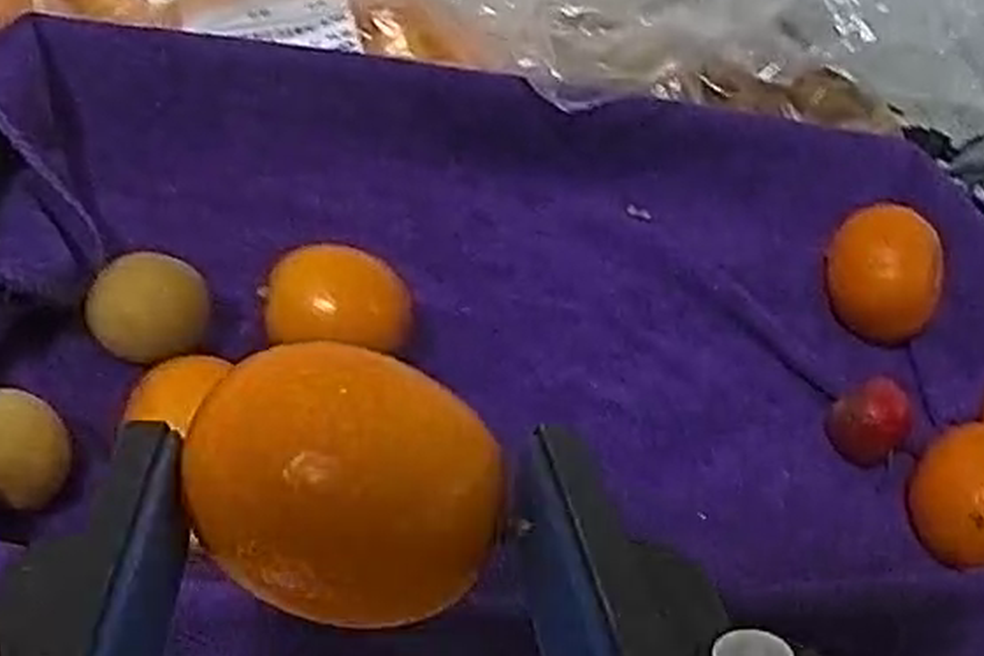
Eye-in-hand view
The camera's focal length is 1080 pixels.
Q1. Give me the range from the camera to the purple towel near (x=545, y=225). Give it in cm. Digits only.
A1. 33.6

Q2. Given the small red fruit near (x=870, y=419) and the orange near (x=347, y=481), return the one closer to the camera.
A2. orange

Q3. I'm about to grab the orange near (x=347, y=481). How wide is it (cm)? Digits only.
A3. 3.5

